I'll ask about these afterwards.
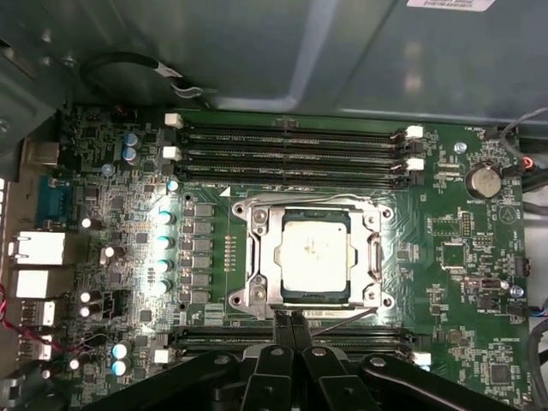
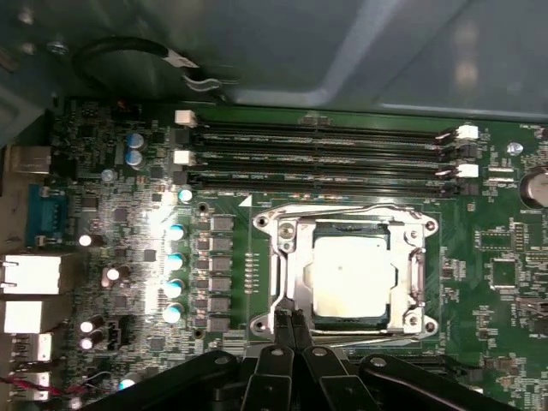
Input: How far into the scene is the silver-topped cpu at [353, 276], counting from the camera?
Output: around 0.181 m
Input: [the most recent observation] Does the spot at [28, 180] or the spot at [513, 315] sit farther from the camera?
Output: the spot at [513, 315]
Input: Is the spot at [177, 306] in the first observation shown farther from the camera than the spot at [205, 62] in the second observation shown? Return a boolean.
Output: true
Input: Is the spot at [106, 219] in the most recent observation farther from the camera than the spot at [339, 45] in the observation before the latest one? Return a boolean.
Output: true
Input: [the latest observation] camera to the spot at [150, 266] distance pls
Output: around 0.181 m
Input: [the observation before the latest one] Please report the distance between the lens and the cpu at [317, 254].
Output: around 0.208 m
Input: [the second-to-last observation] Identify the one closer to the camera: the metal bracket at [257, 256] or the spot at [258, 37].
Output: the spot at [258, 37]
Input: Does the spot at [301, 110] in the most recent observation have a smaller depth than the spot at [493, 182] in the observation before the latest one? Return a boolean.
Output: true
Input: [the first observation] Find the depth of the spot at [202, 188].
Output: around 0.215 m
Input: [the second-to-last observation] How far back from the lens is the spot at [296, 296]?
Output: around 0.209 m
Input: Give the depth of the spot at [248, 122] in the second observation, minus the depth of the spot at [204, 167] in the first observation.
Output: -0.031 m
